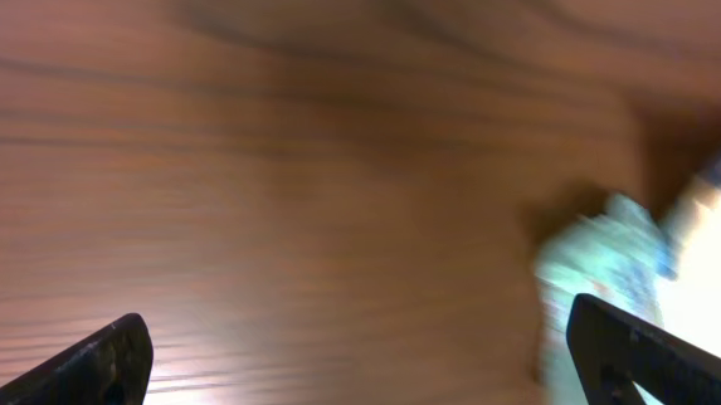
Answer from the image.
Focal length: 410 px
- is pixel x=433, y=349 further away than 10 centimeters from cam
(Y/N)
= Y
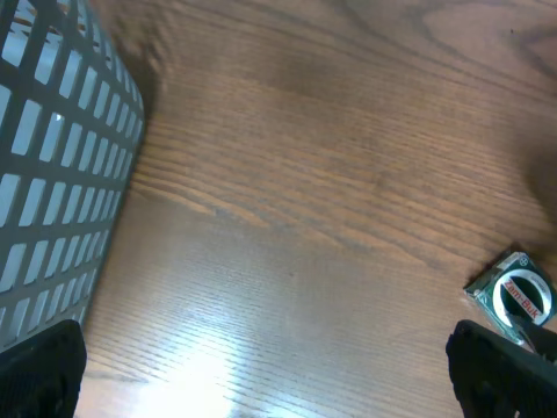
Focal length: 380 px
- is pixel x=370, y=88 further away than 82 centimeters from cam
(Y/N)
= N
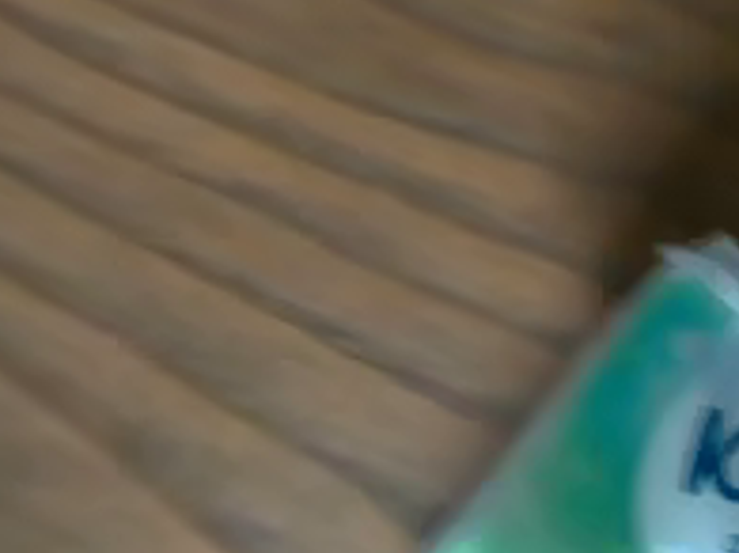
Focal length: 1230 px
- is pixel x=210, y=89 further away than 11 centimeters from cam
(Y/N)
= Y
